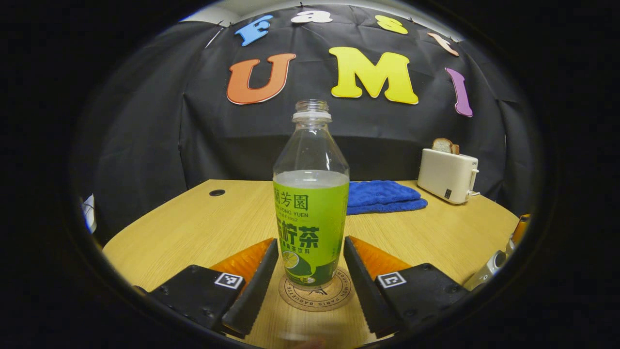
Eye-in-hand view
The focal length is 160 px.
how far the point at 381,152 from the point at 420,248
In millimetres, please. Number only. Answer: 374
Which would the camera see as farther away: the point at 319,104 or the point at 344,122? Answer: point at 344,122
What distance separates the point at 420,248 from the camera (millimetres)? Number only. Answer: 162
Give me the depth of the point at 410,199. In millimetres, please. Number only. Answer: 303
Range to the point at 381,152 (millimetres)? Number only. Answer: 462
Checking: how far is the point at 284,92 from my camera right now (millimetres)? Number only. Answer: 434
Has the point at 332,242 got more than 50 mm of space between it and the camera? Reply YES or NO. Answer: YES
Estimate the distance that separates the point at 319,104 and the point at 284,92. In millimetres, please. Number only. Answer: 436
